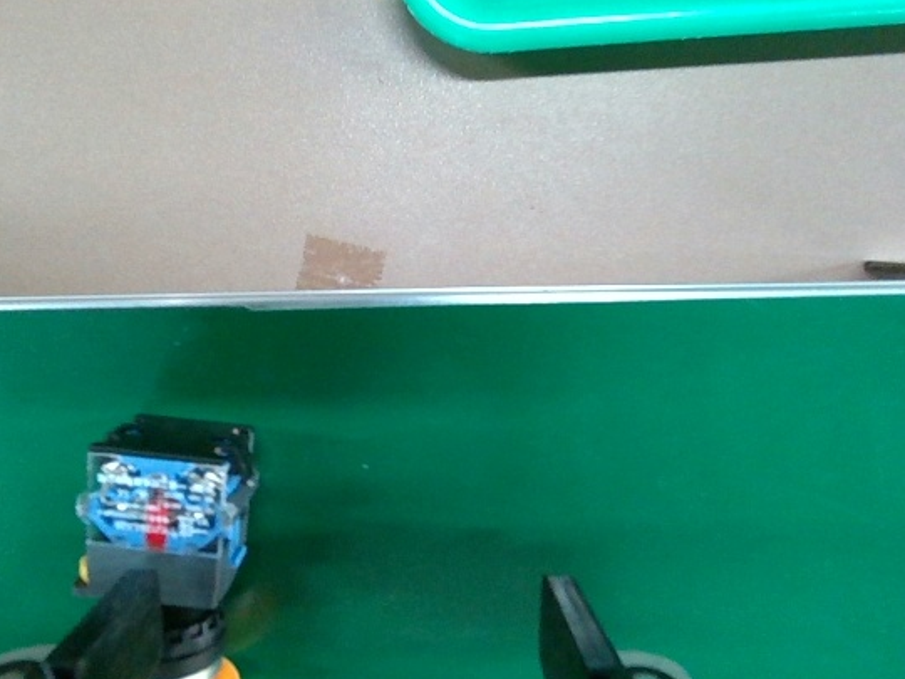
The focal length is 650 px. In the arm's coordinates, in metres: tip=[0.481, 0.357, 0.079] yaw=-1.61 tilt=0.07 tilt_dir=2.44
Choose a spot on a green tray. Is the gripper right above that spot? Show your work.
Green tray: pixel (490, 0)
Going straight down, the gripper lands at: (363, 557)
Gap right in the image ≈ 0.039 m
Gap up in the image ≈ 0.164 m
Image right, in the arm's axes = (cos(yaw), sin(yaw)) = (cos(-1.61), sin(-1.61)) = (-0.039, -0.999)
Image up, in the arm's axes = (-sin(yaw), cos(yaw)) = (0.999, -0.039)
Move = gap right × image right + gap up × image up = 0.039 × (-0.039, -0.999) + 0.164 × (0.999, -0.039) = (0.162, -0.045) m
New position = tip + move = (0.481, 0.357) + (0.162, -0.045) = (0.643, 0.312) m
Length of the move = √(0.162² + (-0.045)²) = 0.168 m
Lined up (within 0.02 m)? 0.168 ≥ 0.02, so no
